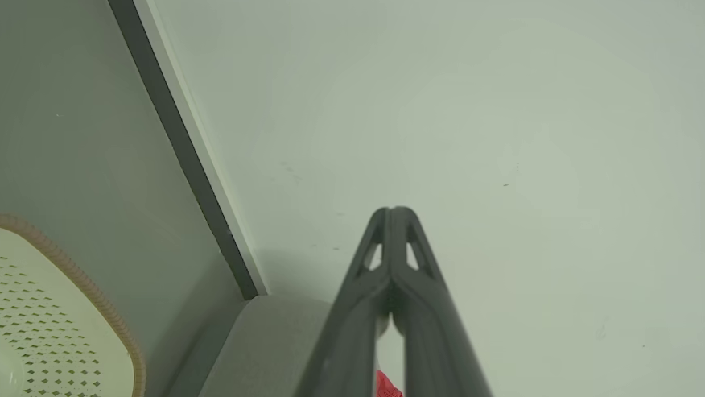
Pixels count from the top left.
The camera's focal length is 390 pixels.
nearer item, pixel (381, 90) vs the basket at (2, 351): The basket at (2, 351).
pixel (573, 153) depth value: 613 millimetres.
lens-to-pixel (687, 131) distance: 555 millimetres.
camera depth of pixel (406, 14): 551 millimetres.
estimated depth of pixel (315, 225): 774 millimetres.
